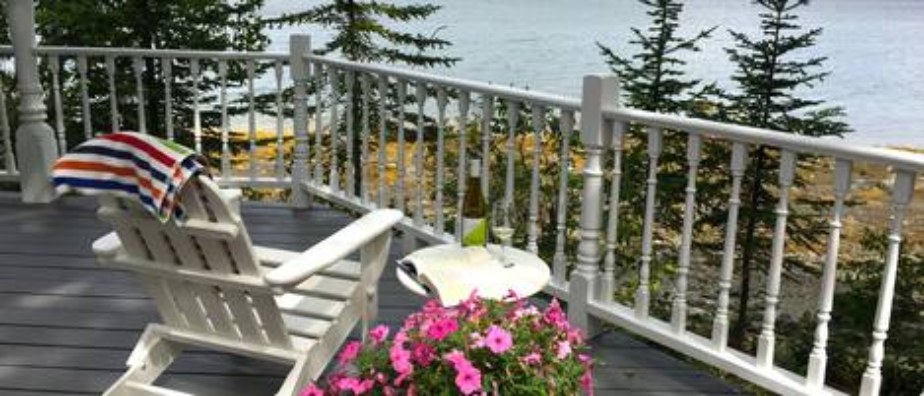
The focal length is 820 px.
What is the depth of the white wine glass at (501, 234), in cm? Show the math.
Edges: (497, 201), (510, 267)
Physical size ≈ 20.6 cm
Size in pixels = √((510 − 497)² + (267 − 201)²) = 67 px
Distance from the camera = focal length × physical size / size in pixels = 820 × 20.6 / 67 = 252.1 cm
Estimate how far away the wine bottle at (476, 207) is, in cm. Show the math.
Edges: (475, 158), (475, 245)
Physical size ≈ 26.6 cm
Size in pixels = 245 − 158 = 87 px
Distance from the camera = focal length × physical size / size in pixels = 820 × 26.6 / 87 = 250.7 cm
